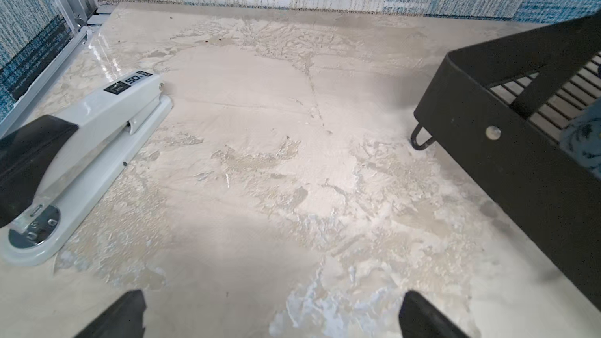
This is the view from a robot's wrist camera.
**Break down the path from the hand to the grey-and-black stapler @ (54, 155) into its three gripper-frame parts.**
left: 12.9 centimetres, up: 1.8 centimetres and forward: 7.7 centimetres

